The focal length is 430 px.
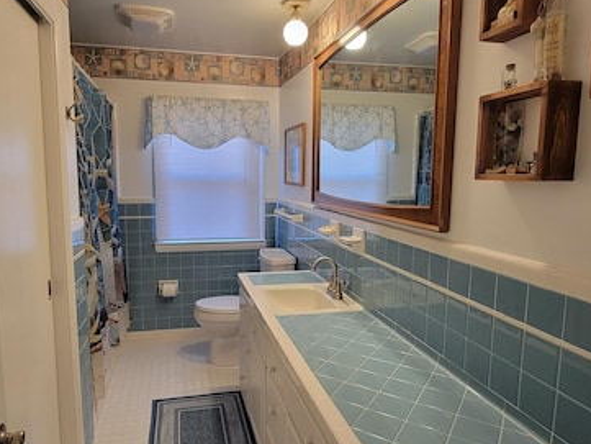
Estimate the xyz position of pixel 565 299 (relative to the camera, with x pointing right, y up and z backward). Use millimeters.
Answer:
(613, -176, -996)

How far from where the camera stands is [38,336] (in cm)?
141

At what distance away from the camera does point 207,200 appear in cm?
361

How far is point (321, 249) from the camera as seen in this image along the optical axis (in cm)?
264

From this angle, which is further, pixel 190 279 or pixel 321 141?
pixel 190 279

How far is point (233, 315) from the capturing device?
2.91m

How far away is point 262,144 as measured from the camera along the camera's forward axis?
11.8 ft

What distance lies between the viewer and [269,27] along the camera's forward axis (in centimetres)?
282

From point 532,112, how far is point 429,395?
2.73 feet

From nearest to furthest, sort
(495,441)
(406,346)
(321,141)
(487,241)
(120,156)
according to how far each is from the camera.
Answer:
(495,441) → (487,241) → (406,346) → (321,141) → (120,156)

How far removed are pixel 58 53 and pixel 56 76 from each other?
0.09 m

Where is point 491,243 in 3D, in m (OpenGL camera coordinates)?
(0.57, -0.06, -1.26)

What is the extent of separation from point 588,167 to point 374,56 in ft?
3.94

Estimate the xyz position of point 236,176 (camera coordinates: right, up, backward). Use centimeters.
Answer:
(-51, 39, -366)

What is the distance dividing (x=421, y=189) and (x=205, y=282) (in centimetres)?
246

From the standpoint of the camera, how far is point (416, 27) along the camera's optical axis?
161cm

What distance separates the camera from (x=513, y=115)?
1162 millimetres

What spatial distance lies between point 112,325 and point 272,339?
1.82 metres

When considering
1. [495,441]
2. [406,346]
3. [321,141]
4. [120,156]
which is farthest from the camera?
[120,156]

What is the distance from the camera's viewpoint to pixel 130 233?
3.44 m

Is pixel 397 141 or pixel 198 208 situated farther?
pixel 198 208

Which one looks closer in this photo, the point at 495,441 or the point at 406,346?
the point at 495,441

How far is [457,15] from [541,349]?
3.37 feet
